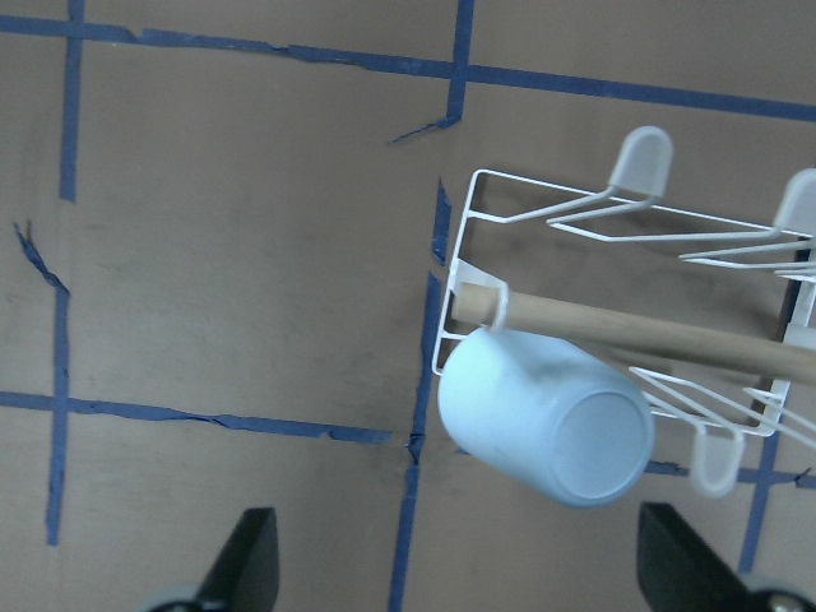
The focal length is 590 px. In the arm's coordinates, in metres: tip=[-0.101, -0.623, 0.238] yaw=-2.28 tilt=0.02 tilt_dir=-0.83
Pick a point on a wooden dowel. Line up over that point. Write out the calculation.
Wooden dowel: at (539, 315)
Going straight down, the gripper lands at: (429, 371)
Gap right in the image ≈ 0.034 m
Gap up in the image ≈ 0.052 m
Image right, in the arm's axes = (cos(yaw), sin(yaw)) = (cos(-2.28), sin(-2.28)) = (-0.651, -0.759)
Image up, in the arm's axes = (-sin(yaw), cos(yaw)) = (0.759, -0.651)
Move = gap right × image right + gap up × image up = 0.034 × (-0.651, -0.759) + 0.052 × (0.759, -0.651) = (0.017, -0.060) m
New position = tip + move = (-0.101, -0.623) + (0.017, -0.060) = (-0.084, -0.683) m
Distance to move = √(0.017² + (-0.060)²) = 0.062 m
Lined up before moving (within 0.02 m)? 0.062 ≥ 0.02, so no
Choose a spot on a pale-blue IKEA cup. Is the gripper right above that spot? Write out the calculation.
Pale-blue IKEA cup: at (531, 404)
Going straight down, the gripper lands at: (429, 371)
Gap right in the image ≈ 0.037 m
Gap up in the image ≈ 0.013 m (measured parallel to the ground, though from here the point appears below the landing spot)
Image right, in the arm's axes = (cos(yaw), sin(yaw)) = (cos(-2.28), sin(-2.28)) = (-0.651, -0.759)
Image up, in the arm's axes = (-sin(yaw), cos(yaw)) = (0.759, -0.651)
Move = gap right × image right + gap up × image up = 0.037 × (-0.651, -0.759) + 0.013 × (0.759, -0.651) = (-0.014, -0.037) m
New position = tip + move = (-0.101, -0.623) + (-0.014, -0.037) = (-0.115, -0.660) m
Distance to move = √((-0.014)² + (-0.037)²) = 0.040 m
Lined up (within 0.02 m)? 0.040 ≥ 0.02, so no
